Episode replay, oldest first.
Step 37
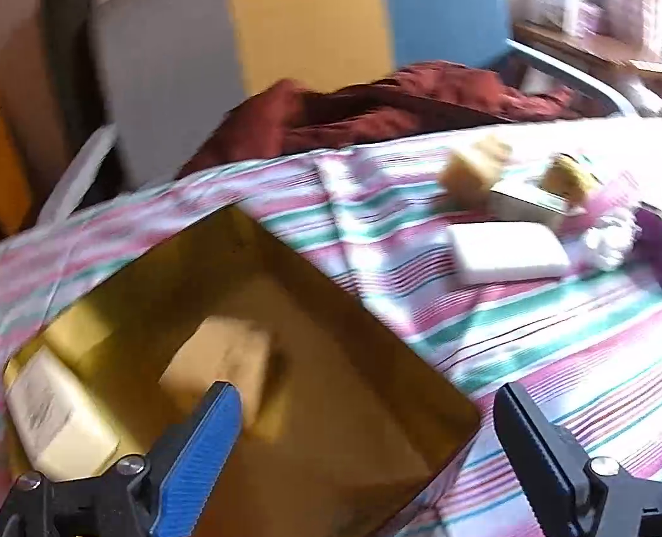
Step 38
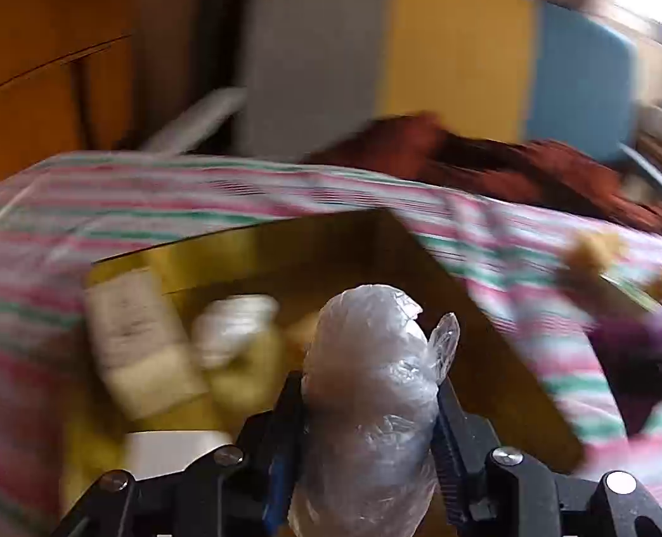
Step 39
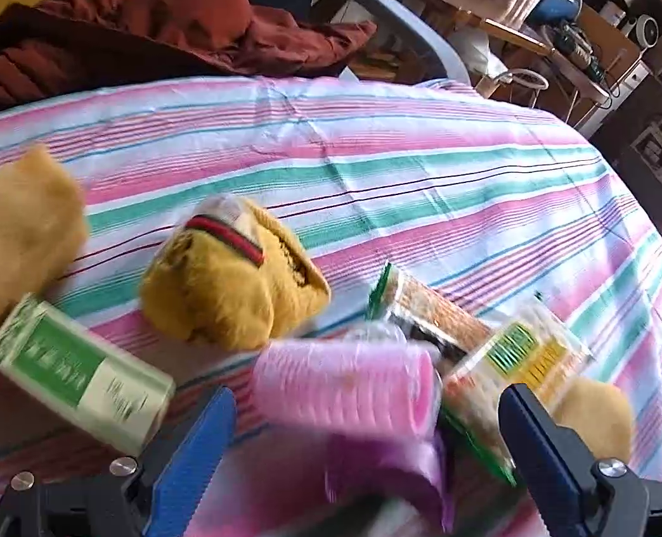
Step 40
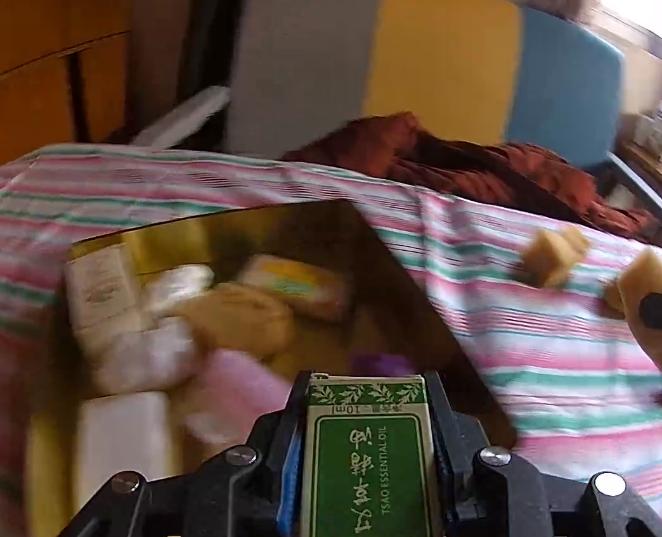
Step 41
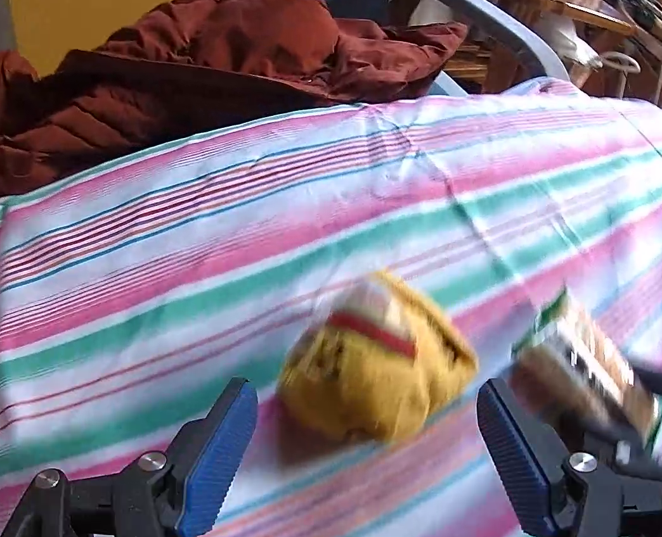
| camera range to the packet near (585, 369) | 6.3 inches |
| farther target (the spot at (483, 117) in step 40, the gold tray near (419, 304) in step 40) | the spot at (483, 117) in step 40 |
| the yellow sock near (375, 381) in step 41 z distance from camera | 4.9 inches |
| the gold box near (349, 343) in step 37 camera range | 10.7 inches |
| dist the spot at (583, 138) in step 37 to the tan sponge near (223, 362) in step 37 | 21.9 inches |
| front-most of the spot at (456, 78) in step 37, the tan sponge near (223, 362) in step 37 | the tan sponge near (223, 362) in step 37 |
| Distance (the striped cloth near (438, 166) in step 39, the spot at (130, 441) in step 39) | 11.4 inches |
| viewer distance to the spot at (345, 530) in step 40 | 2.7 inches |
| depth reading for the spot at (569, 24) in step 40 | 31.6 inches |
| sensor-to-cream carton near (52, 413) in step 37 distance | 8.2 inches |
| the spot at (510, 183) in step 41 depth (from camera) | 9.9 inches |
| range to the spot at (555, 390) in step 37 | 8.6 inches |
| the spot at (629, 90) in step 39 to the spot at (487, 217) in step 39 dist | 86.4 inches |
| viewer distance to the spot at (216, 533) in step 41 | 5.0 inches |
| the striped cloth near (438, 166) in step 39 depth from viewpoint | 12.1 inches |
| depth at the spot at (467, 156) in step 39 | 13.2 inches |
